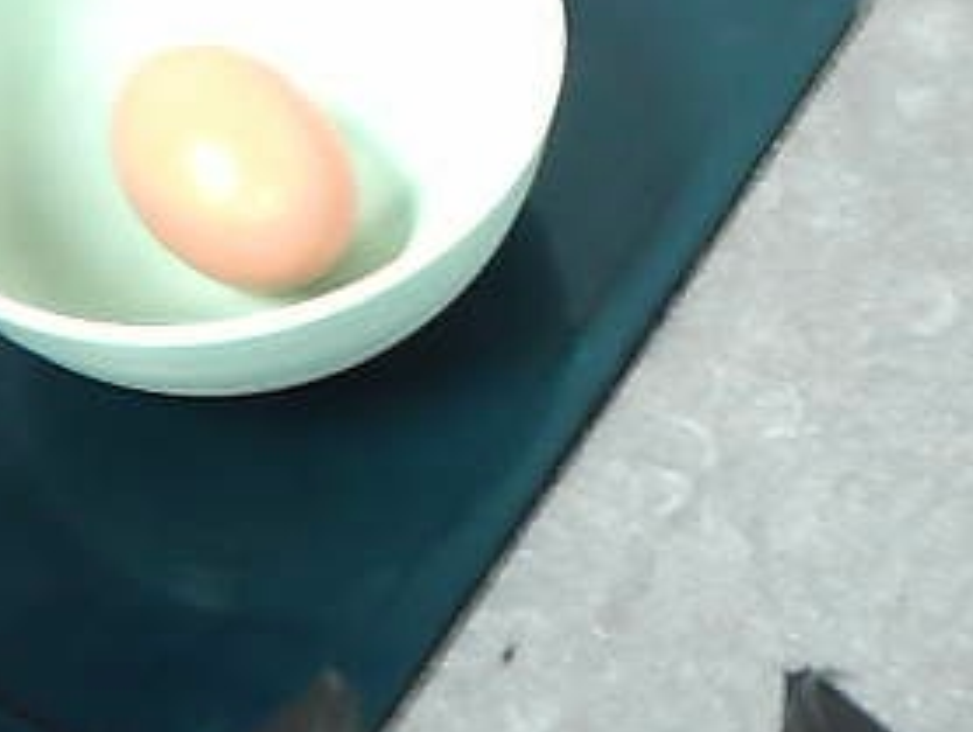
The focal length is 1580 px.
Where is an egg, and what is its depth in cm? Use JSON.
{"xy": [232, 162], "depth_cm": 31.3}
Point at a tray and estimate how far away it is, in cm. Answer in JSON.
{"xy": [61, 572], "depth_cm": 30.6}
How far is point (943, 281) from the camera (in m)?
0.341
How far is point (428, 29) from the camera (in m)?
0.332
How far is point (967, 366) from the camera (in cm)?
33.1
